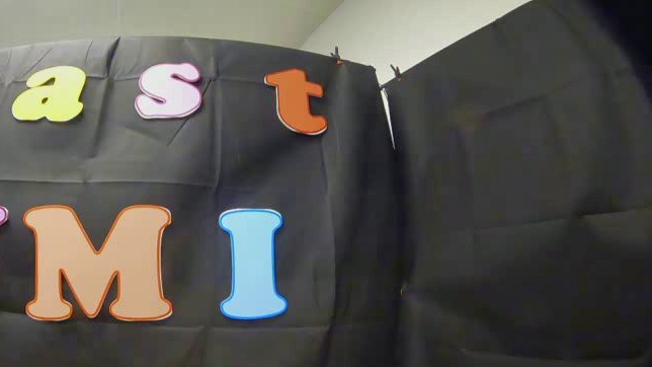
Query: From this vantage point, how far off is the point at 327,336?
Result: Roughly 84.8 cm.
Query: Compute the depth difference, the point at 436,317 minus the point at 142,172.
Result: Around 21.4 cm, I think.
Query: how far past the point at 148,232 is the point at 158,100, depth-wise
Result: 23.6 cm.
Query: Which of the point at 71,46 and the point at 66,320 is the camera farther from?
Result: The point at 71,46 lies farther out.
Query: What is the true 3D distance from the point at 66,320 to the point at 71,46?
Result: It's about 119.4 cm.
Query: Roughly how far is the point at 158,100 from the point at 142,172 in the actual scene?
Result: My estimate is 32.1 cm.
